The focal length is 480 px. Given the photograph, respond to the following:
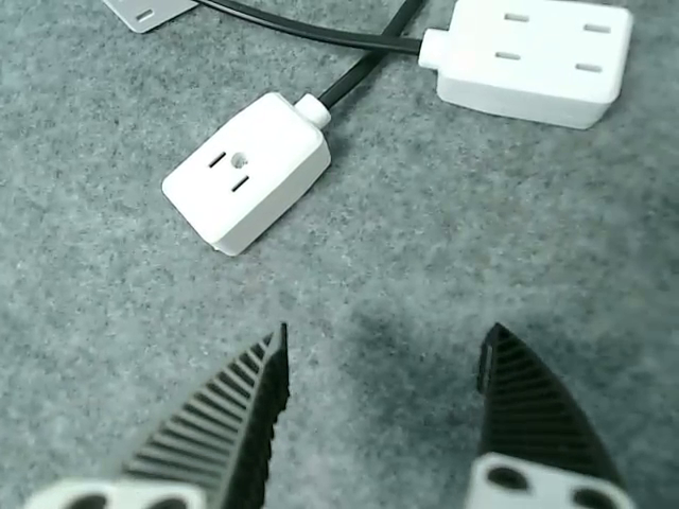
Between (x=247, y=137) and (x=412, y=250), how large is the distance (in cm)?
6.3

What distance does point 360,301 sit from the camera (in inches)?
6.01

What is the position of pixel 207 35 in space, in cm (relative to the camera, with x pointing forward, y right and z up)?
(18.8, -5.1, 8.6)

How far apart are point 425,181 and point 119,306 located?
0.116 m

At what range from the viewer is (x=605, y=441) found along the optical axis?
0.130 meters

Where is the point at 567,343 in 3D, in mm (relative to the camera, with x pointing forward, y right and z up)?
(137, 65, -25)

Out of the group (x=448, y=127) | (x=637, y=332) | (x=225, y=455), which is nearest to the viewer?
(x=225, y=455)

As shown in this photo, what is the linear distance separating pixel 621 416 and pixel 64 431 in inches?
6.96

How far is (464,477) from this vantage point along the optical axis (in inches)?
5.34

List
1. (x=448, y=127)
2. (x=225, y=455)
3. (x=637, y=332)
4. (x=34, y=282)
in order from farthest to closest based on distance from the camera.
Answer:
1. (x=34, y=282)
2. (x=448, y=127)
3. (x=637, y=332)
4. (x=225, y=455)

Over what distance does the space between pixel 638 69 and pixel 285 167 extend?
11.2cm

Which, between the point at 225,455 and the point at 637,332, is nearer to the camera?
the point at 225,455

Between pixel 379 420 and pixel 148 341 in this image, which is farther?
pixel 148 341

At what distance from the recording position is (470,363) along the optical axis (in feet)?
0.464

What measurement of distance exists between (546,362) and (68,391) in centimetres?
15.9

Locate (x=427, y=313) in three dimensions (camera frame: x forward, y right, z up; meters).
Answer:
(0.147, 0.028, -0.018)

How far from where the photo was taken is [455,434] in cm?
13.8

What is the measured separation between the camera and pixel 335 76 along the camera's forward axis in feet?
0.564

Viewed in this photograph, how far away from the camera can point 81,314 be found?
0.175m

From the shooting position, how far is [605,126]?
14.7 cm

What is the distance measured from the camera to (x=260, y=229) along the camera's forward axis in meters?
0.158

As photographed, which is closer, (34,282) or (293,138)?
(293,138)

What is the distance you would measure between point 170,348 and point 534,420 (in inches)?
4.76
